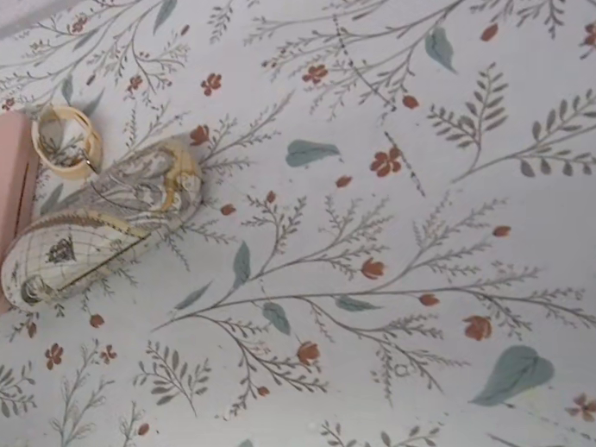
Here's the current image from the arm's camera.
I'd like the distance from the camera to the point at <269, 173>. 38.3 cm.
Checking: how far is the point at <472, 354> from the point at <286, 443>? 9.4 cm.
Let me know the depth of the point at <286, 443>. 30.3 cm.
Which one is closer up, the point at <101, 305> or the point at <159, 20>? The point at <101, 305>.
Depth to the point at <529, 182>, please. 33.6 cm.
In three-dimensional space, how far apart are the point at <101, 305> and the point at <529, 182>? 24.6 cm.
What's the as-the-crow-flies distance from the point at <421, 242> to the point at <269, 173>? 10.0 cm.
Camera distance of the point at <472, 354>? 30.3 cm.
